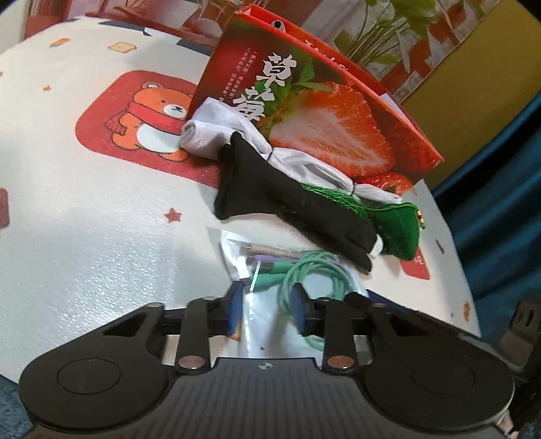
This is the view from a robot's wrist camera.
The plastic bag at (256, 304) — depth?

17 centimetres.

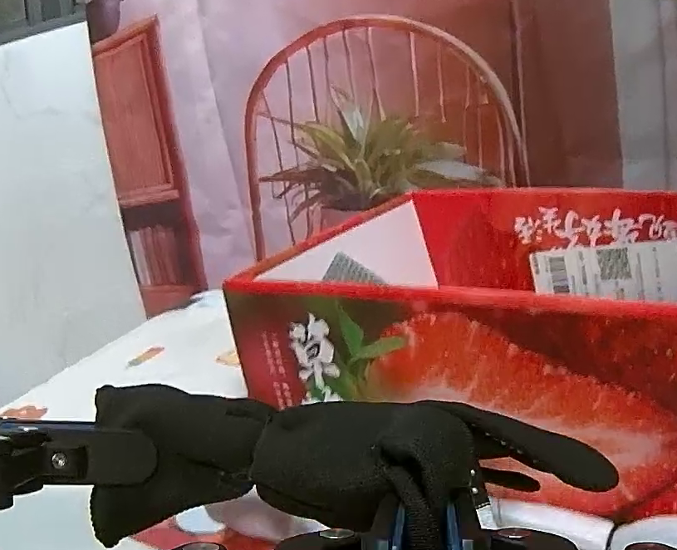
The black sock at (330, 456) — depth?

15 centimetres.

